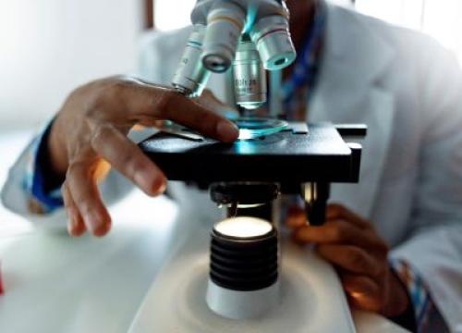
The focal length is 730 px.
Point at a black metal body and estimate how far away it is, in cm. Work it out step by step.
Pixel: (265, 162)
Edges: (141, 149), (359, 162)
Size in the image = √((359 - 141)² + (162 - 149)²) = 218 px
Actual size ≈ 12.8 cm
Distance from the camera = focal length · actual size / size in the image = 730 · 12.8 / 218 = 42.9 cm
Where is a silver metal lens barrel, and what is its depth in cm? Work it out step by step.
Pixel: (191, 66)
Edges: (188, 95), (198, 25)
Size in the image = √((198 - 188)² + (95 - 25)²) = 71 px
Actual size ≈ 4.2 cm
Distance from the camera = focal length · actual size / size in the image = 730 · 4.2 / 71 = 43.2 cm
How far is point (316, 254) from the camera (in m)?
0.541
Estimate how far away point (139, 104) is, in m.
0.491
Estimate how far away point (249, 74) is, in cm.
44.1
